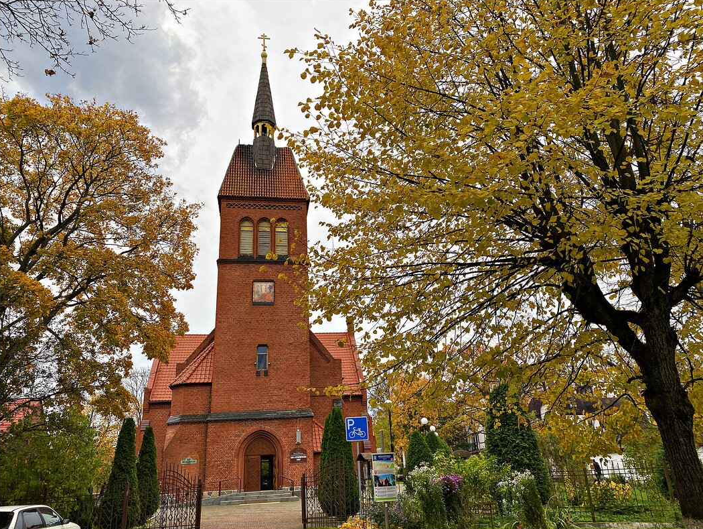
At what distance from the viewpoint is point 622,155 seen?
752cm

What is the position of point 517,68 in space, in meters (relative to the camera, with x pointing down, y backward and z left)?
(-2.67, -6.83, -2.27)

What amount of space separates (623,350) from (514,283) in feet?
10.6

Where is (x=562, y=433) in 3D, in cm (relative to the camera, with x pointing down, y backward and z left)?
(308, -910, -385)

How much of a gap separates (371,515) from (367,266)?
308 inches

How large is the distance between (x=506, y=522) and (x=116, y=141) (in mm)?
14087

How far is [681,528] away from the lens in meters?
8.57

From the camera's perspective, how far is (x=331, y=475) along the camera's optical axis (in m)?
14.3

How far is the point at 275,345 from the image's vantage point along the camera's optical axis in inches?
998

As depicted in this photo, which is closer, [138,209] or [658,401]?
[658,401]

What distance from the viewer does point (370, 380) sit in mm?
7188

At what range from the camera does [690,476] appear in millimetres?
6292

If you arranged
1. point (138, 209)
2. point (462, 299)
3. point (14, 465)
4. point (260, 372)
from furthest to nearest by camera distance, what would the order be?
point (260, 372) > point (138, 209) > point (14, 465) > point (462, 299)

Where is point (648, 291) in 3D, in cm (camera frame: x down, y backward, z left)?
(38, -689, -410)

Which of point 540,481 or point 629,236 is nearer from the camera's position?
point 629,236

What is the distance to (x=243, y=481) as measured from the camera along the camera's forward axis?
2298 centimetres

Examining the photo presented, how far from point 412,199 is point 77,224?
422 inches

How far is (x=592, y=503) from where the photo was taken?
13.8 m

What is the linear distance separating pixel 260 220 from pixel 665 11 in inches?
901

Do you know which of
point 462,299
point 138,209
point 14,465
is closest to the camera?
point 462,299

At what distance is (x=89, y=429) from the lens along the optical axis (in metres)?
14.0

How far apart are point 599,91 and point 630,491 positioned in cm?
1387
